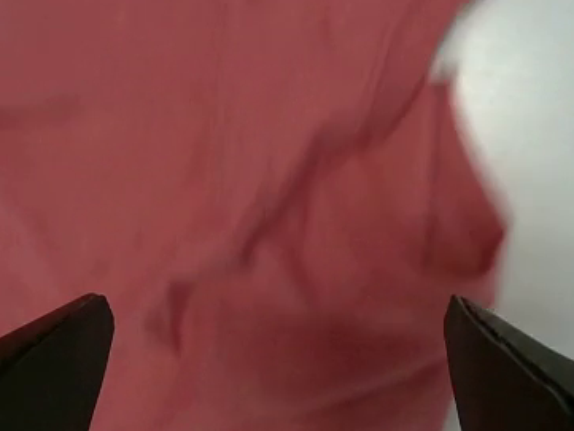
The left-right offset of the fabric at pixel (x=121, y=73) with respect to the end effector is 8 centimeters left.
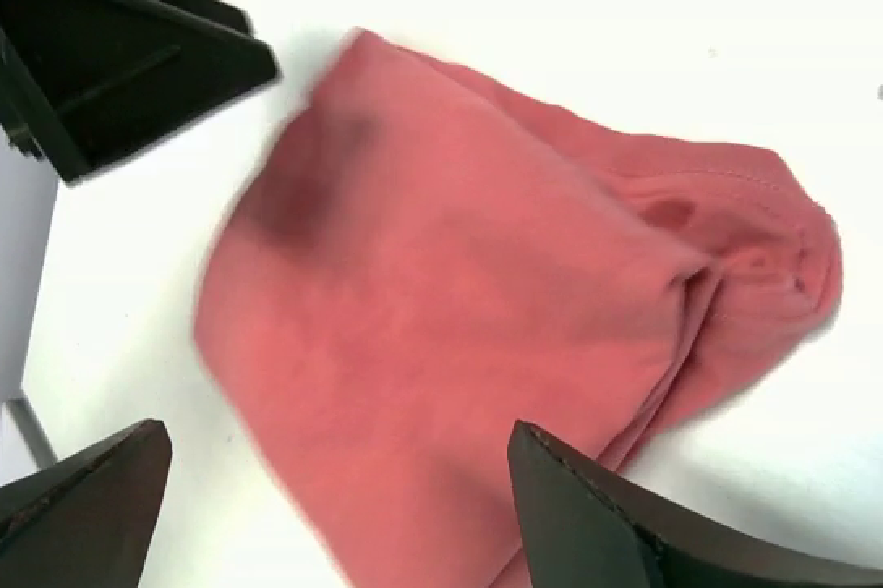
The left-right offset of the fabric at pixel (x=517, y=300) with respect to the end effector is 6 centimeters right.
